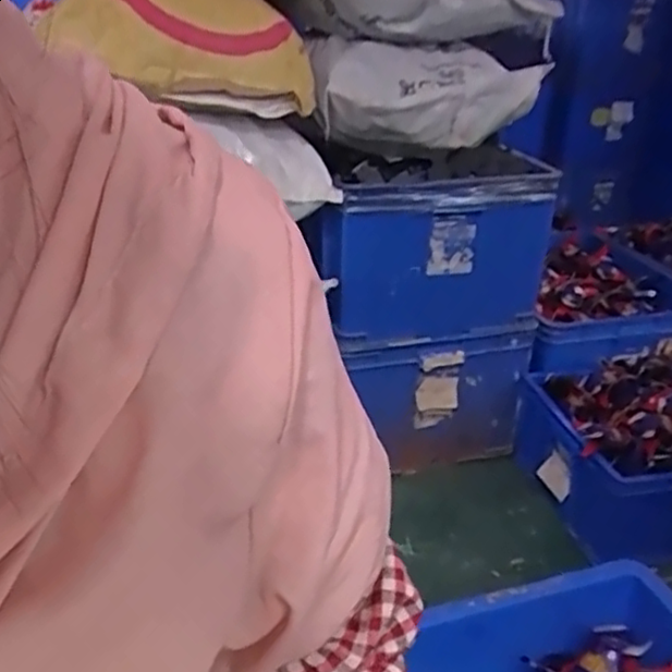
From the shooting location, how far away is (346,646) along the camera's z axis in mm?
303

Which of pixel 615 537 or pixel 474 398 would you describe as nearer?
pixel 615 537

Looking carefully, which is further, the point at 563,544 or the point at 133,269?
the point at 563,544

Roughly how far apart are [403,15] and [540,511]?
997mm

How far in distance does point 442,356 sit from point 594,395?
30.3 centimetres

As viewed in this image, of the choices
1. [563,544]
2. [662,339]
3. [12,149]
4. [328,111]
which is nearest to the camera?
[12,149]

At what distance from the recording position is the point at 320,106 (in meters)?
1.228

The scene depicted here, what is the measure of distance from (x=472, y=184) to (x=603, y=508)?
26.22 inches

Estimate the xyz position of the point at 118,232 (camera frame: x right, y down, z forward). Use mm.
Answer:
(-55, -26, 183)

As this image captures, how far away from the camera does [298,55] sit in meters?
1.229

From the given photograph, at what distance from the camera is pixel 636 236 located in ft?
6.289

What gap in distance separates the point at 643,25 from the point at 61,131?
2.248 metres

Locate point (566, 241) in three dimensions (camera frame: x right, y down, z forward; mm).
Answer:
(633, -260, 2000)

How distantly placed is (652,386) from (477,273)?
404 mm

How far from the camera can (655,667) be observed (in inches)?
27.91

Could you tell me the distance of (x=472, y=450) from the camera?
1633mm

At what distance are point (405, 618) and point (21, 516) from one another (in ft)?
0.728

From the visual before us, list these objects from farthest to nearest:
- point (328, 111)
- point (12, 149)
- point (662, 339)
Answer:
point (662, 339) → point (328, 111) → point (12, 149)

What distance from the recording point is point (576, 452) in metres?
1.396

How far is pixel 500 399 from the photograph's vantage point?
1584 millimetres

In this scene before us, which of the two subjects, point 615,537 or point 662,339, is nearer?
point 615,537

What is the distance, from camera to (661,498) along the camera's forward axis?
1.319m

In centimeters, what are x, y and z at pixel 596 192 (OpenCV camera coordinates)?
(93.5, -51.6, 261.6)
